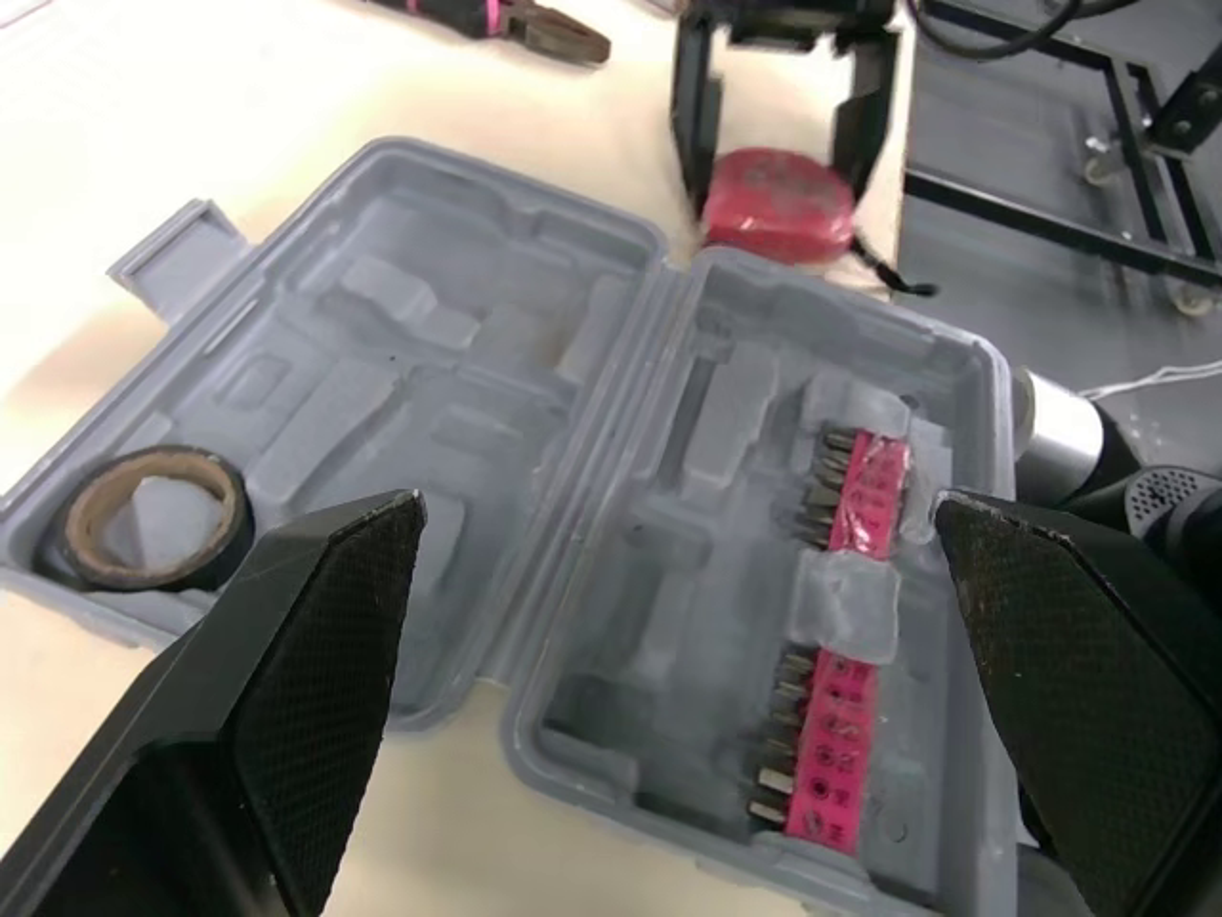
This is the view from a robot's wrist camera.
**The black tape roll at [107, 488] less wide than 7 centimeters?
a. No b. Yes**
b.

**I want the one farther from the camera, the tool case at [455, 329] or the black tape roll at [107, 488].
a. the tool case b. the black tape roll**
a.

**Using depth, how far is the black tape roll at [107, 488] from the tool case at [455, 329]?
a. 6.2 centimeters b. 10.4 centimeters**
b.

